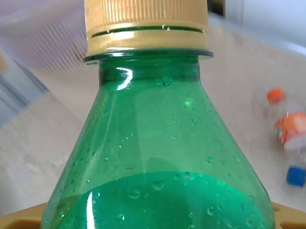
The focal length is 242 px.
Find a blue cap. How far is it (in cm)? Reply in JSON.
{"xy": [296, 174], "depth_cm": 37.0}
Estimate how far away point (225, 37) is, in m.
0.645
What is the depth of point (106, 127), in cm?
5.6
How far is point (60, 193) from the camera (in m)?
0.058
